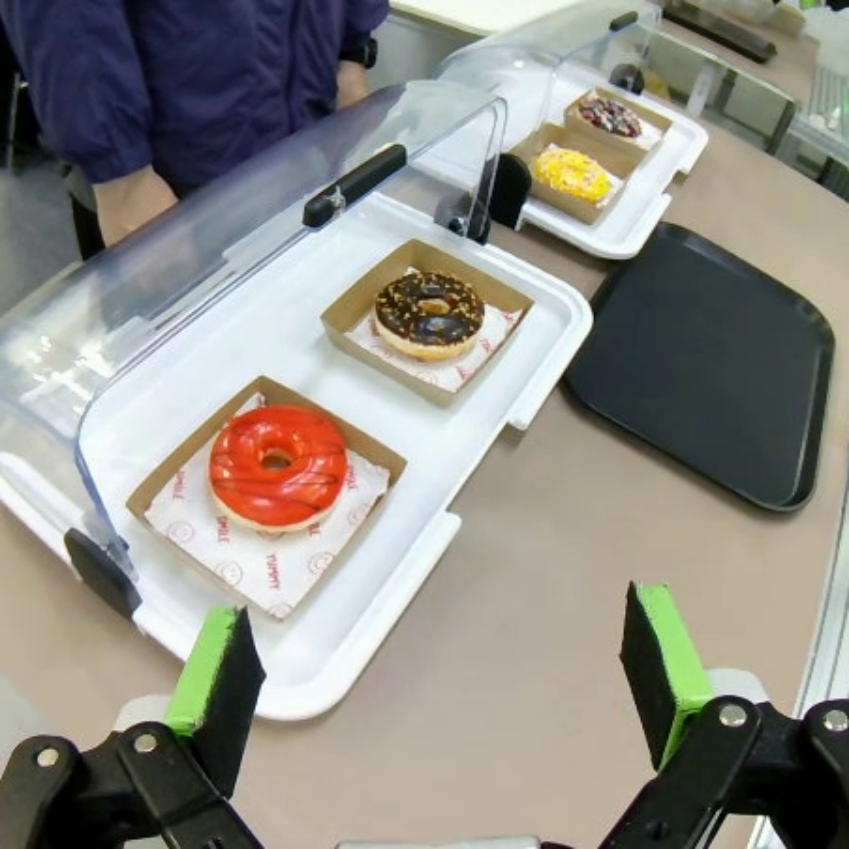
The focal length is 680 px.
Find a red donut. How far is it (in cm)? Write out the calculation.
Pixel: (278, 459)
Edges: (209, 468), (346, 468)
Span in pixels = 346 - 209 = 137 px
True span ≈ 9.3 cm
Depth = focal length * true span / span in pixels = 680 * 9.3 / 137 = 46.2 cm
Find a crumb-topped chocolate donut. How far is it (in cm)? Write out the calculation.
Pixel: (429, 314)
Edges: (374, 316), (483, 316)
Span in pixels = 483 - 374 = 109 px
True span ≈ 9.3 cm
Depth = focal length * true span / span in pixels = 680 * 9.3 / 109 = 58.0 cm
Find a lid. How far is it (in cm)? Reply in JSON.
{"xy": [416, 143], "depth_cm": 46.0}
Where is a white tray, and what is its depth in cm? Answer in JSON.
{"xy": [316, 652], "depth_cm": 40.6}
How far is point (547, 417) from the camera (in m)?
0.556
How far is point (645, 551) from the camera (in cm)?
49.2
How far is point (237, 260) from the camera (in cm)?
36.9
